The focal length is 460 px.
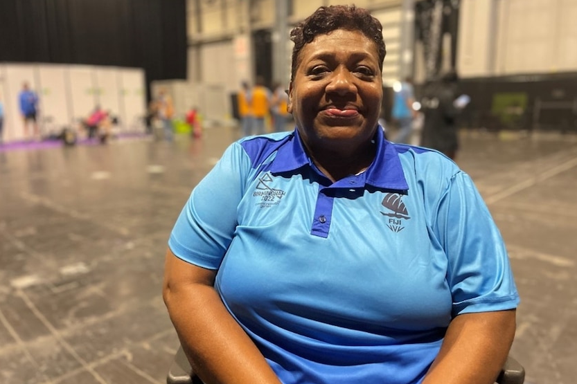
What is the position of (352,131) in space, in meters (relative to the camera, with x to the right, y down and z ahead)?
(0.15, -0.15, 1.09)

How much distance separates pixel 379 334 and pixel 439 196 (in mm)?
339

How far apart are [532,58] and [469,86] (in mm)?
2029

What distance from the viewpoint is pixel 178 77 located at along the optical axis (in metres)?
20.3

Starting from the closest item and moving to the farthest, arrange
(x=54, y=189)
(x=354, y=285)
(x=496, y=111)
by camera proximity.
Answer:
(x=354, y=285), (x=54, y=189), (x=496, y=111)

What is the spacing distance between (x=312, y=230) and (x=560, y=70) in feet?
50.3

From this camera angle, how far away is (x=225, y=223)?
1.09 m

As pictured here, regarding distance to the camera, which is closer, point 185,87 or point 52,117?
point 52,117

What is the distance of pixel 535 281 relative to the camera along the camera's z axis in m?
2.85

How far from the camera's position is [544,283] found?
111 inches

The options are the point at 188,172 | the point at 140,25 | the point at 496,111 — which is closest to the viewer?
the point at 188,172

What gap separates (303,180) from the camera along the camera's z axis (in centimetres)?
112

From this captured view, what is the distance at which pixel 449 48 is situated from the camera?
15.6m

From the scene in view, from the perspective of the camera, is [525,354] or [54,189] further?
[54,189]

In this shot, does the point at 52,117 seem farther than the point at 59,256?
Yes

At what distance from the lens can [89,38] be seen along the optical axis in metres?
16.9

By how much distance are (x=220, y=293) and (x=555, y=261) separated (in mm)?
2900

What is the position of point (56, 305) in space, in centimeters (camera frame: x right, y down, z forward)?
(-132, 65, 259)

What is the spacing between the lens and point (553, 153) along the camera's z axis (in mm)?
9031

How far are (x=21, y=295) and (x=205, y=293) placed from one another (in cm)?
221

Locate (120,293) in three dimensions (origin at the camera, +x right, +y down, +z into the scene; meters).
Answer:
(-1.02, 0.61, 2.76)

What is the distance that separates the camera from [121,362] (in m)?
2.04

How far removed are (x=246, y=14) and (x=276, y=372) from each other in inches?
850
